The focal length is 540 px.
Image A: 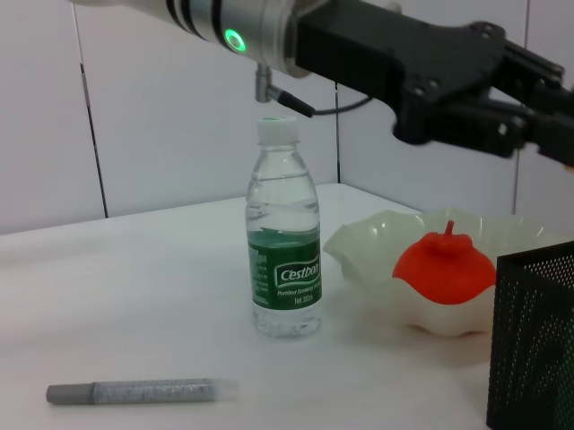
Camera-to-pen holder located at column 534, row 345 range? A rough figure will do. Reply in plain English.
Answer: Around 29 cm.
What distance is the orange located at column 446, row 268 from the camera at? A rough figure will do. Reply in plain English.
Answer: 44 cm from the camera.
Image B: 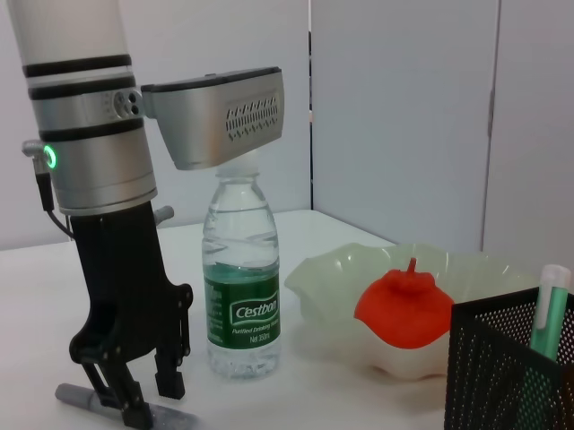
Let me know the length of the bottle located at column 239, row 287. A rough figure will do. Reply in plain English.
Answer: I'd guess 16 cm.
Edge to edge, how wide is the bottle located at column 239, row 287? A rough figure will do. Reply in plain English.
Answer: Looks like 6 cm.
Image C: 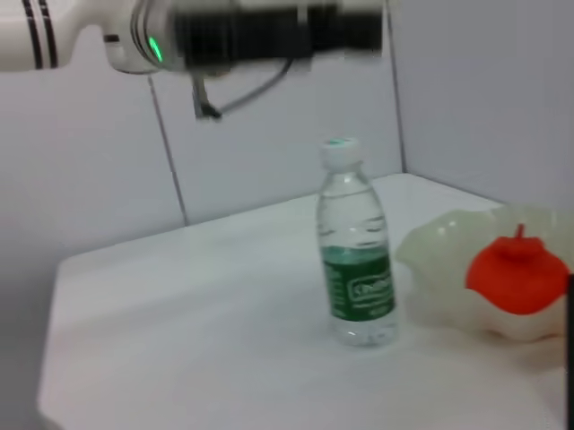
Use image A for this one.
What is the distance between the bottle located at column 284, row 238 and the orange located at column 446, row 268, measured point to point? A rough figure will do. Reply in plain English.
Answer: Roughly 13 cm.
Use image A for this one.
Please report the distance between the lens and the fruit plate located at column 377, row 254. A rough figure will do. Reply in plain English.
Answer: Maybe 55 cm.
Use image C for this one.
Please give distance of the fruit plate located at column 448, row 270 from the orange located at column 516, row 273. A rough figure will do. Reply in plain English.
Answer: It comes to 10 cm.
